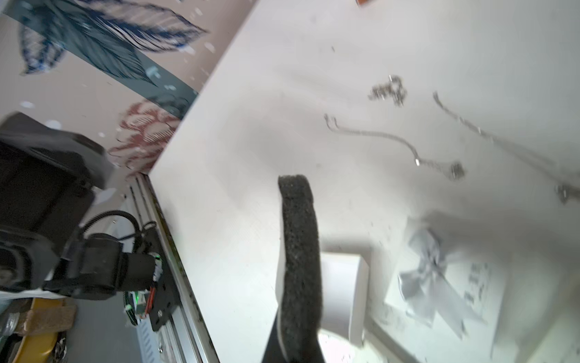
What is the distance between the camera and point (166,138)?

Roughly 67.1 cm.

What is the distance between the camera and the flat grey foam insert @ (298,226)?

Roughly 8.2 cm.

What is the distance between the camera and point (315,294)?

Roughly 7.2 cm.

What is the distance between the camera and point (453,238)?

Roughly 18.7 cm.

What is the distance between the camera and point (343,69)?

Roughly 35.7 cm.

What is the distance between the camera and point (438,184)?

Roughly 23.9 cm.

